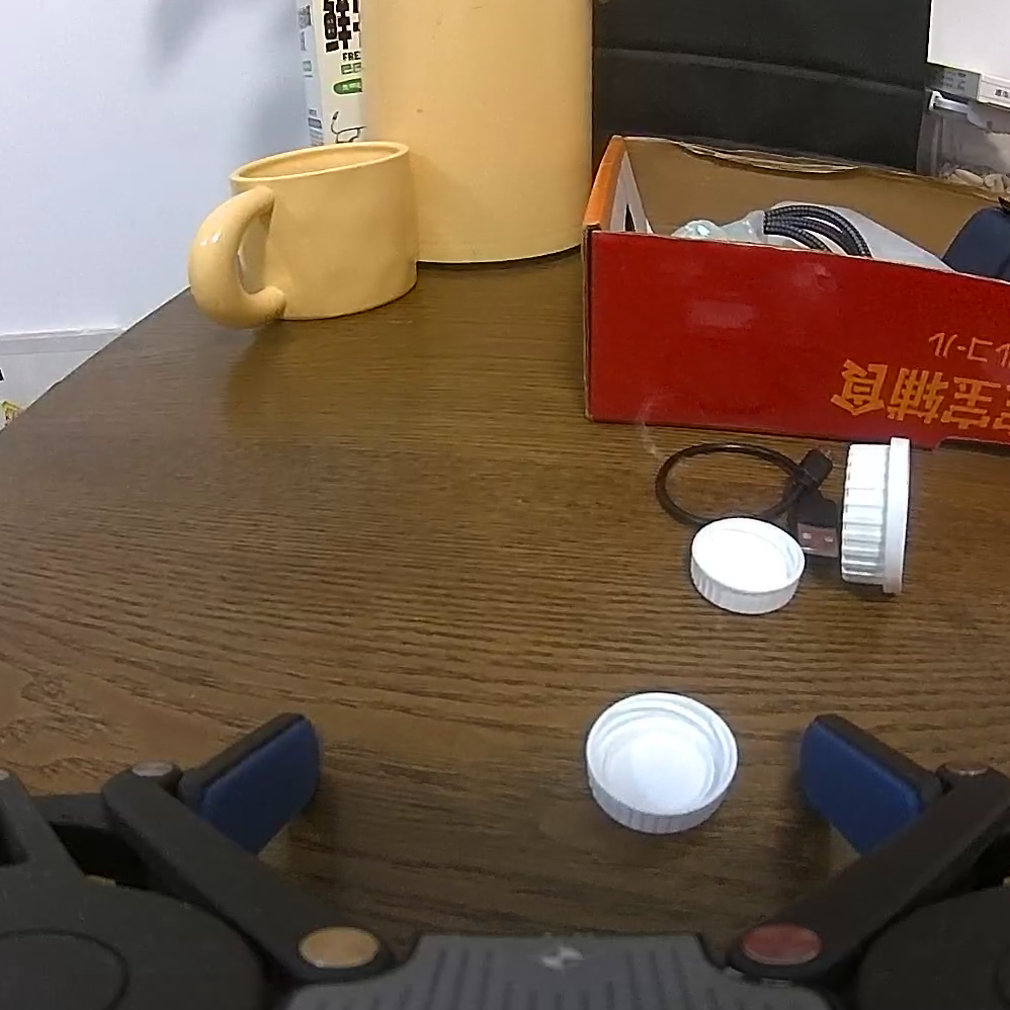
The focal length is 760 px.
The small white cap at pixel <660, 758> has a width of 1.2 inches.
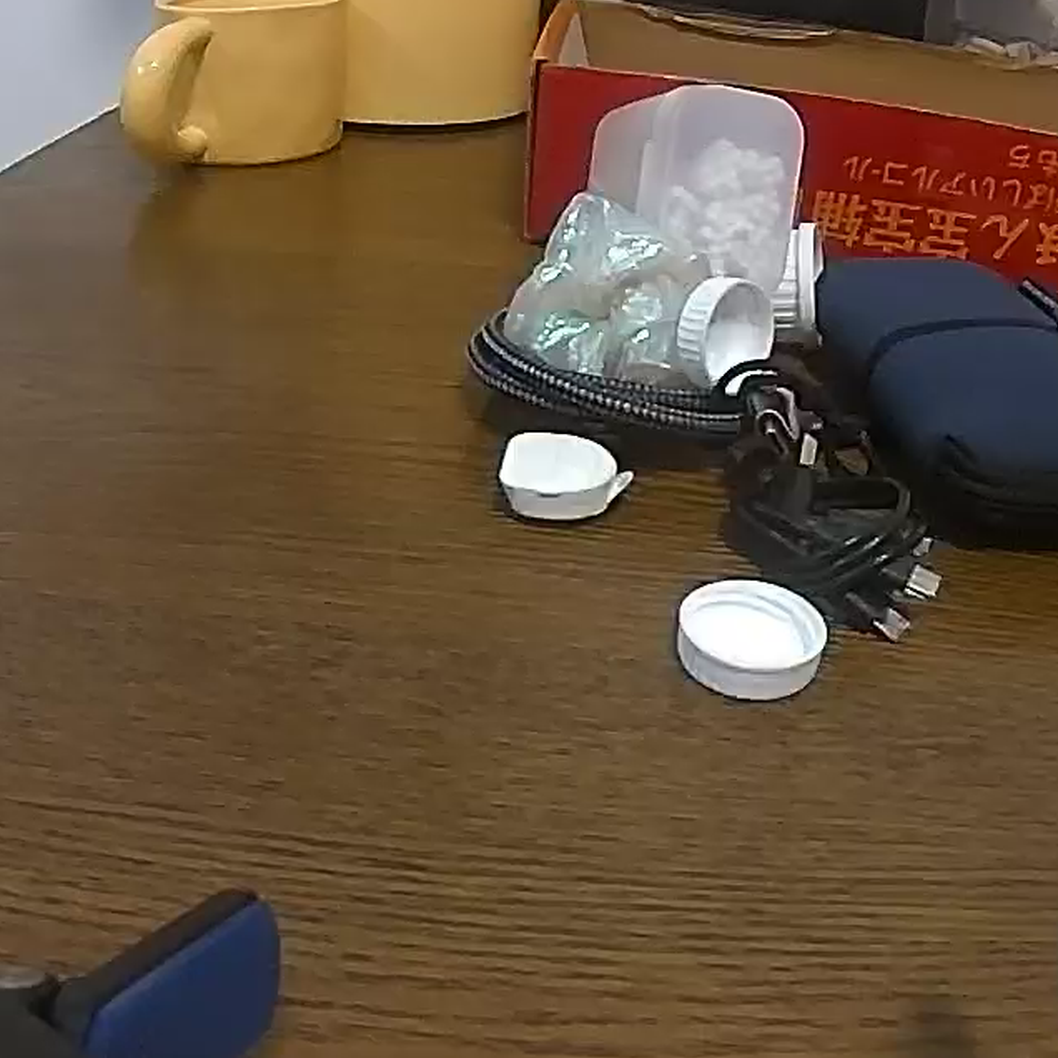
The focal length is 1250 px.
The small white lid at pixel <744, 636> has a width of 1.2 inches.
